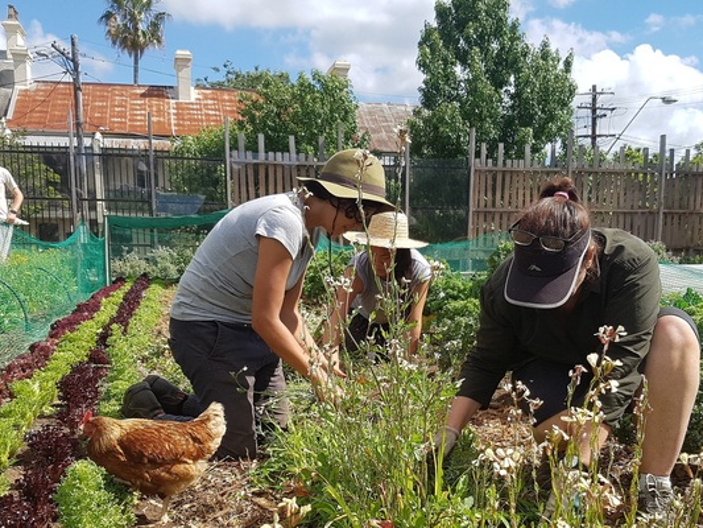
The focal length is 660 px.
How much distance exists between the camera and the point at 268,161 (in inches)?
482

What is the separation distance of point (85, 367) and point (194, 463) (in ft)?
6.07

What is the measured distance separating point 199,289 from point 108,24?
4925 cm

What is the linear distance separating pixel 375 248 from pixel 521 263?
1671 mm

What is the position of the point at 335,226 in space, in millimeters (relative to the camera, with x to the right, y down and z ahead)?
(-71, -177, 3129)

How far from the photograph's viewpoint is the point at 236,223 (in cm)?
326

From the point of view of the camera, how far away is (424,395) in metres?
1.92

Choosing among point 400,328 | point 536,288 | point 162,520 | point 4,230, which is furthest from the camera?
point 4,230

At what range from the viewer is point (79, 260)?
29.4ft

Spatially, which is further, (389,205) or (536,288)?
(389,205)

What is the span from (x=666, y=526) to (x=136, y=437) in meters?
2.11

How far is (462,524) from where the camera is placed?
71.8 inches

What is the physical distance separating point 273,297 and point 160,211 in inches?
415

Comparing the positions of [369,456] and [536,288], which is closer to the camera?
[369,456]

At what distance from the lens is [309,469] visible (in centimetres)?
211

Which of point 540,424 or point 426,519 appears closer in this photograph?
point 426,519

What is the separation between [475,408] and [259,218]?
4.33ft

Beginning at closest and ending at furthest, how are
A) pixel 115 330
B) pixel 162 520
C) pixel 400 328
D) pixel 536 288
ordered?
pixel 400 328, pixel 536 288, pixel 162 520, pixel 115 330

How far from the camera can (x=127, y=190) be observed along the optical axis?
13.2 metres

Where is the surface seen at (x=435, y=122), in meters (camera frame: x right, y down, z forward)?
(2.38, -3.97, 18.41)

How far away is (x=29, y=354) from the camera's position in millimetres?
4957

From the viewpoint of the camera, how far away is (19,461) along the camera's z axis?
3641mm

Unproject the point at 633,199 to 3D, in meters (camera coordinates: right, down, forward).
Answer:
(5.73, -1.30, 13.06)
